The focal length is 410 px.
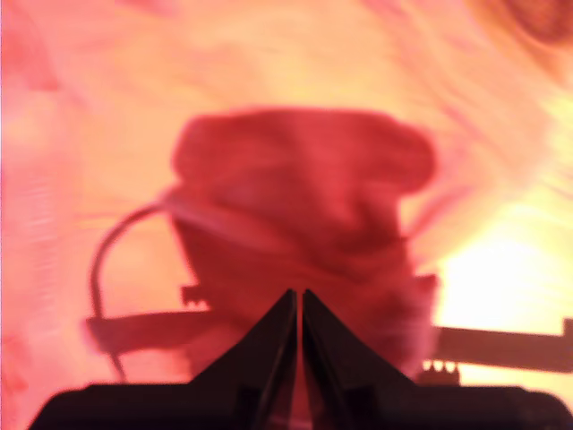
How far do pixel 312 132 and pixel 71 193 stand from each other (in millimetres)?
117

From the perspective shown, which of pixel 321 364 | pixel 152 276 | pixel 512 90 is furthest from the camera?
pixel 152 276

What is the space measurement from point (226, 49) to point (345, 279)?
10.9 centimetres

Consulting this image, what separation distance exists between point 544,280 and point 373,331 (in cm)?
6.4

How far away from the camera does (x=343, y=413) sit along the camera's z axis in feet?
0.234

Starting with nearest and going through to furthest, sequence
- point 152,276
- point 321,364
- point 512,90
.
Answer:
point 321,364
point 512,90
point 152,276

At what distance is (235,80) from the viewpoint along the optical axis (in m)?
0.173

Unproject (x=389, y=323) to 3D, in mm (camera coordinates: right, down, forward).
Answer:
(39, 43, 162)

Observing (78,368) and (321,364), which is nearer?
(321,364)

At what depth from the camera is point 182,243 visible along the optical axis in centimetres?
17.8

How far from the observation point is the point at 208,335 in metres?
0.176

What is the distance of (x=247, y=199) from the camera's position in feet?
0.567

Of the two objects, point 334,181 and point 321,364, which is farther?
point 334,181

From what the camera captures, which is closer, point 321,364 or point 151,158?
point 321,364

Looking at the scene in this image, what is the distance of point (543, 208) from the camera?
14.6 cm

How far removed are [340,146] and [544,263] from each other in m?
0.085

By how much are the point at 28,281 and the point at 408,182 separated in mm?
181

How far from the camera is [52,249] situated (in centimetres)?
19.3

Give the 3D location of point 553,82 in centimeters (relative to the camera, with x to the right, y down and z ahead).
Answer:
(9.3, -4.7, 14.5)

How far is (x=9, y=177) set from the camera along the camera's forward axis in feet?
0.659

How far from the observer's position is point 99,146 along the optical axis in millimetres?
188

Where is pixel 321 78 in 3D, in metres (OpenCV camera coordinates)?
(0.012, -0.055, 0.164)

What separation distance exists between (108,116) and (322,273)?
0.120 meters
